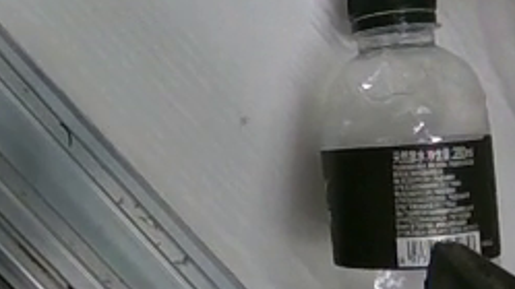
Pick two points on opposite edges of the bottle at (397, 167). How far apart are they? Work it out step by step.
Real size ≈ 5.8 cm
Opposite edges: (326, 176), (492, 156)
Size in the image = √((492 - 326)² + (176 - 156)²) = 167 px
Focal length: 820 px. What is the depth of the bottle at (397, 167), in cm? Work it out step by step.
Distance from the camera = focal length · real size / size in the image = 820 · 5.8 / 167 = 28.5 cm
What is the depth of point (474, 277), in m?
0.12
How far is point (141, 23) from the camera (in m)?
0.31
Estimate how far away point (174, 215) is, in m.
0.34
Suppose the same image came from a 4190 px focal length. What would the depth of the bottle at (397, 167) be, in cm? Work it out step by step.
Distance from the camera = focal length · real size / size in the image = 4190 · 5.8 / 167 = 145.5 cm
